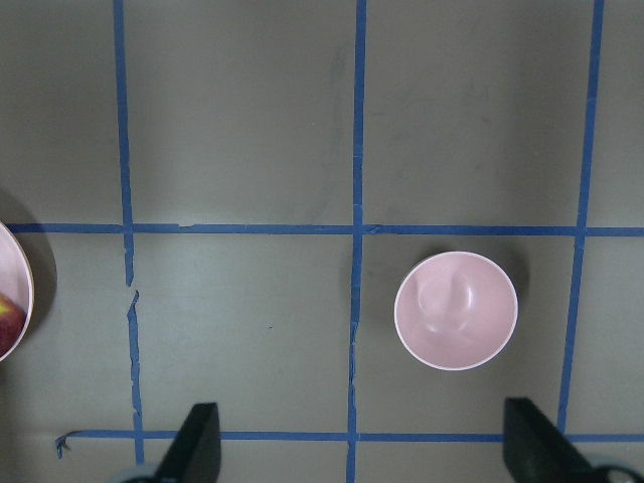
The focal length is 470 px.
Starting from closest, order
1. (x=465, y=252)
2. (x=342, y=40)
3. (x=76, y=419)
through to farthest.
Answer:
(x=342, y=40) → (x=465, y=252) → (x=76, y=419)

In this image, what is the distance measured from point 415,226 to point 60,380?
0.429 metres

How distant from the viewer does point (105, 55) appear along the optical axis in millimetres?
468

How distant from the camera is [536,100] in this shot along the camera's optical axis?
47.1 cm

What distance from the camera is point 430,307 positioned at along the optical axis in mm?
505

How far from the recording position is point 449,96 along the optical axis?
1.547 feet

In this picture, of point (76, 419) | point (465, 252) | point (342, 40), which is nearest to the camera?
point (342, 40)

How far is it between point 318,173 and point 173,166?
15.0cm

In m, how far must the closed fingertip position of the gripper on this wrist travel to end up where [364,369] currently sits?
0.369

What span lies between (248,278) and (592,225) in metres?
0.368

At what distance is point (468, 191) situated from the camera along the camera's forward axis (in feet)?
1.598

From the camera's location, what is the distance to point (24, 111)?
0.477m

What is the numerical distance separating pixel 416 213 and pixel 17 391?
488 millimetres

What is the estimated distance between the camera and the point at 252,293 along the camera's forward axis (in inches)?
19.89

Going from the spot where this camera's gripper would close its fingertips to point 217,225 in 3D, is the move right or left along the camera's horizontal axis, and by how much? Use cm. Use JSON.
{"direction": "left", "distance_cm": 12.4}

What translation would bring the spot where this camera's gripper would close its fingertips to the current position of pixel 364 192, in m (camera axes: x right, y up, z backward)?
(0.031, 0.110, -0.327)

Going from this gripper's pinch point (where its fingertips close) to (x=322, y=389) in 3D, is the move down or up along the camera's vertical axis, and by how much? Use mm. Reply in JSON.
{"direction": "down", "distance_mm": 106}

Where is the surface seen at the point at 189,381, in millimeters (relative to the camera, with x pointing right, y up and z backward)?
(-149, -155, -522)

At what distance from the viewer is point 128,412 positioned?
20.82 inches

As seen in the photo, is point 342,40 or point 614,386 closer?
point 342,40

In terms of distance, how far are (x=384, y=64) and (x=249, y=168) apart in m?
0.172

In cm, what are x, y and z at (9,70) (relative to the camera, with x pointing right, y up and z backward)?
(-31.8, 17.5, -47.1)

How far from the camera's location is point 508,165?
1.582 feet

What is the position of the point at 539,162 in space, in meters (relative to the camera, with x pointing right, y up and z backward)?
(0.223, 0.083, -0.481)

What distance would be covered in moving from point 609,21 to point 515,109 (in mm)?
122

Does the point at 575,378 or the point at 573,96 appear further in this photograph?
the point at 575,378
